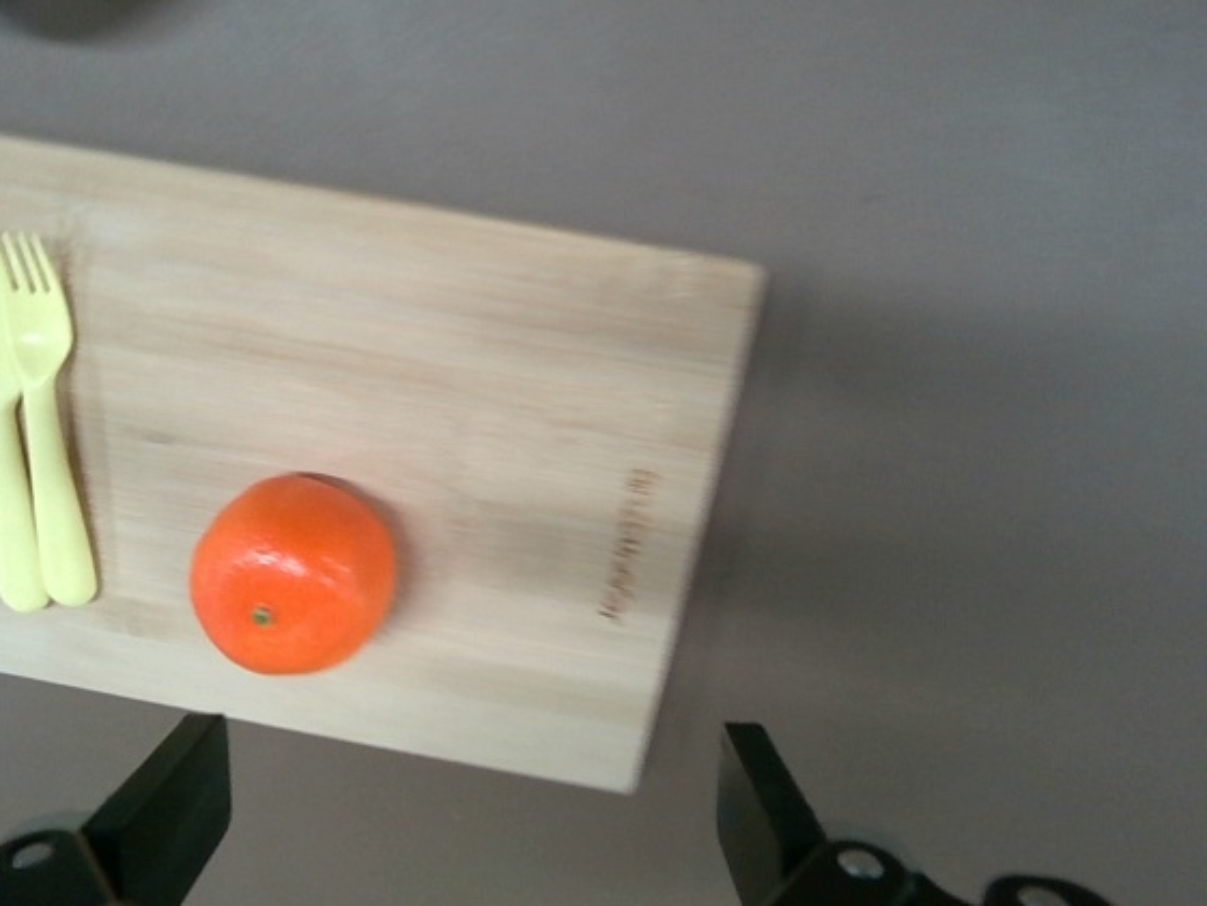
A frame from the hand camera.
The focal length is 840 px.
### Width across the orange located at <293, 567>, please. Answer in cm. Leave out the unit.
7.6

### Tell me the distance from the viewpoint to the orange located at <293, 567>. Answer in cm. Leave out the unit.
30.0

